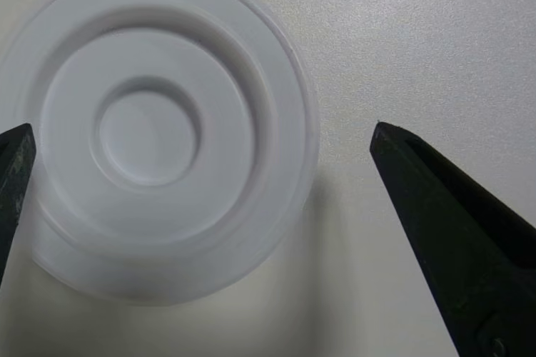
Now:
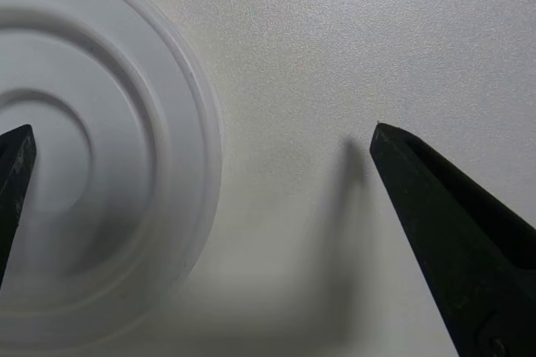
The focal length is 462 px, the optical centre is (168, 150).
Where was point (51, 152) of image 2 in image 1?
[158, 135]
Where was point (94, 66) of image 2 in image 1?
[204, 54]
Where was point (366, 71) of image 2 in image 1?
[425, 54]
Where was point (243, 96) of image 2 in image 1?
[319, 83]
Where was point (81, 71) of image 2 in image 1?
[192, 60]
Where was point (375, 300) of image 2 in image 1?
hidden
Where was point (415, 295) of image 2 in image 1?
hidden
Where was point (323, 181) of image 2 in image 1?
hidden
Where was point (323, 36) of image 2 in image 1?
[386, 27]
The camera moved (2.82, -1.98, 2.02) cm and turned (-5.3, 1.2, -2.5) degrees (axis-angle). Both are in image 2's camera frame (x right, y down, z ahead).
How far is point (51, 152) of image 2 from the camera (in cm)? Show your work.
Match in image 1: (158, 135)
Lens distortion: small
Without the rotation = (158, 135) rotated by (5.3, -1.2, 2.5) degrees = (150, 91)
Parallax in x = 150 - 51 = 99 px
Pixels from centre = 150 - 168 = -18 px
Depth = (focal length × move right - pixels from centre × move ahead) / parallax = (462 × 2.82 - (-18) × 2.02) / 99 = (1302.84 - (-36.36)) / 99 = 1339.2 / 99 = 13.5 cm
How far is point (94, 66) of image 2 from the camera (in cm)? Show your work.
Match in image 1: (204, 54)
Lens distortion: small
Without the rotation = (204, 54) rotated by (5.3, -1.2, 2.5) degrees = (200, 10)
Parallax in x = 200 - 94 = 106 px
Pixels from centre = 200 - 168 = 32 px
Depth = (focal length × move right - pixels from centre × move ahead) / parallax = (462 × 2.82 - 32 × 2.02) / 106 = (1302.84 - 64.64) / 106 = 1238.2 / 106 = 11.7 cm
